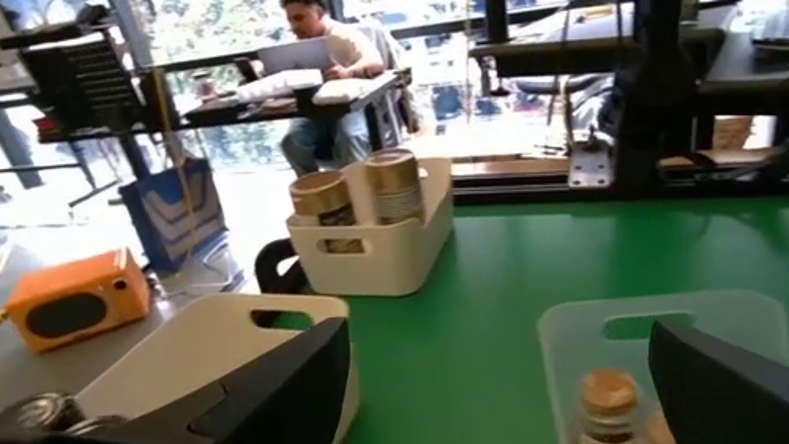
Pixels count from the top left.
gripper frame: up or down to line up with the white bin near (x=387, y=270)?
Down.
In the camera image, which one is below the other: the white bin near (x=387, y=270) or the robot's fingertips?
The robot's fingertips.
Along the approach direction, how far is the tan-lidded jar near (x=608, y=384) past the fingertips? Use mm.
140mm.
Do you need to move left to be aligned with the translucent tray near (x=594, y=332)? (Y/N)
N.
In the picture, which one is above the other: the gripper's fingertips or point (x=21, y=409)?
The gripper's fingertips.
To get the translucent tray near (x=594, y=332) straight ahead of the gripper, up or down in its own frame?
Down.
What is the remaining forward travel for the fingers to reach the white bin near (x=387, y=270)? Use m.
0.359m.
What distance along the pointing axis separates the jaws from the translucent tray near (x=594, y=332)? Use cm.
18.9cm.
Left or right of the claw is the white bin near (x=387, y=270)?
Left.
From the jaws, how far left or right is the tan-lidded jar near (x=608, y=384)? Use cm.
Right: 8.1cm.
